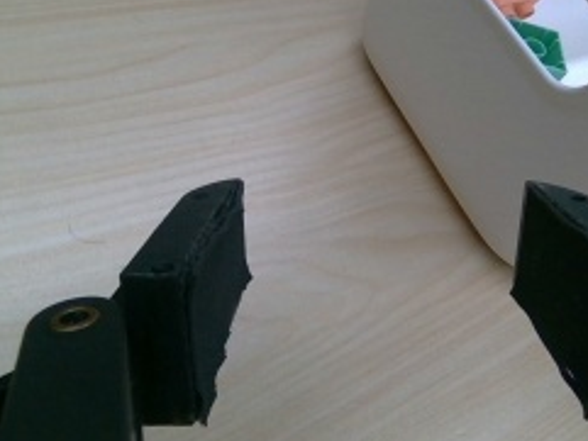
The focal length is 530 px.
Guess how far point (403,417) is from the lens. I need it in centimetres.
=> I'd estimate 18.9 cm.
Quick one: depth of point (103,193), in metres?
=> 0.207 m or so.
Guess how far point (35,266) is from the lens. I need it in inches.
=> The camera is 7.5 in from point (35,266).
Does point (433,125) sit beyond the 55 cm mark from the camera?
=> Nope
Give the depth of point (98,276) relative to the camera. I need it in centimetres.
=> About 19.2 cm.
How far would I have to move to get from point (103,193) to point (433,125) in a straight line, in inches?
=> Around 5.4 in, point to point.
